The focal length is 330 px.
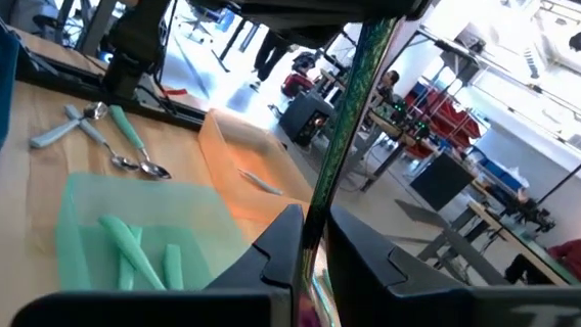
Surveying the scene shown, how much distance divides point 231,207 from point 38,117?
0.992 feet

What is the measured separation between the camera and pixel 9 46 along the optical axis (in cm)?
44.8

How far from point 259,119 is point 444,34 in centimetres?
307.2

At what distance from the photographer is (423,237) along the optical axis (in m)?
3.936

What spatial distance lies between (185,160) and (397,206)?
4034 mm

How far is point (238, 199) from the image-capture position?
0.532 metres

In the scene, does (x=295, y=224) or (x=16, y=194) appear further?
(x=16, y=194)

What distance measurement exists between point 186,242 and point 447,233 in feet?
9.065

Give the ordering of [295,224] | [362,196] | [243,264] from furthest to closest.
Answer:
[362,196] → [295,224] → [243,264]

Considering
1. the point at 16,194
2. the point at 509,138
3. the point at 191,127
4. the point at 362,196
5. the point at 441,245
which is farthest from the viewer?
the point at 509,138

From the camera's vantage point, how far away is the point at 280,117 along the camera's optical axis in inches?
167.16

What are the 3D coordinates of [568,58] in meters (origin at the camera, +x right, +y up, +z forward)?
(3.865, 1.457, 4.610)

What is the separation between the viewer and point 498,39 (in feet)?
16.046

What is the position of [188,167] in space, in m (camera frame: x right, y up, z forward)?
(-0.181, -0.007, 0.590)

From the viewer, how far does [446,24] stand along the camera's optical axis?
477.1 cm

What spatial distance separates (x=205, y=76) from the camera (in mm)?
3974

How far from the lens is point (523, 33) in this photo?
15.539 feet

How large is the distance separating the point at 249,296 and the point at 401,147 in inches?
155.37

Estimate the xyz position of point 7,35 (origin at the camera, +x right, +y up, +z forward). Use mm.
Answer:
(-386, 175, 450)

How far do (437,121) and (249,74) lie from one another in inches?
110.08

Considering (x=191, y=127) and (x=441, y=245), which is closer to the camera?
(x=191, y=127)

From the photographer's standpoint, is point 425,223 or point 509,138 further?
point 509,138

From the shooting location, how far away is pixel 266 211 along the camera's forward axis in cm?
57.6
